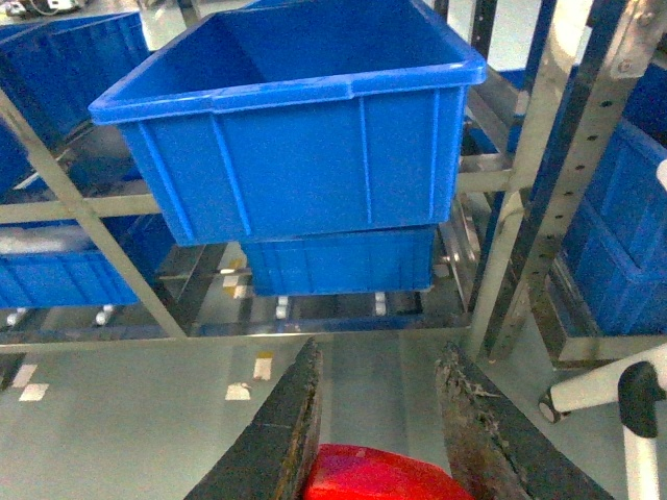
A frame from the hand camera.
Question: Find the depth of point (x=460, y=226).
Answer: Estimated at 1139 millimetres.

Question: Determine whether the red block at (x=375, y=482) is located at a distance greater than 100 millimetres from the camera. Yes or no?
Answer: No

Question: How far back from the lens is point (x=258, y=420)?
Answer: 70 millimetres.

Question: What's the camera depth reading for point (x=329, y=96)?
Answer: About 360 millimetres from the camera.

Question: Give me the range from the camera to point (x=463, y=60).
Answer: Around 372 millimetres.

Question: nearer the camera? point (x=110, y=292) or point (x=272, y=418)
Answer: point (x=272, y=418)

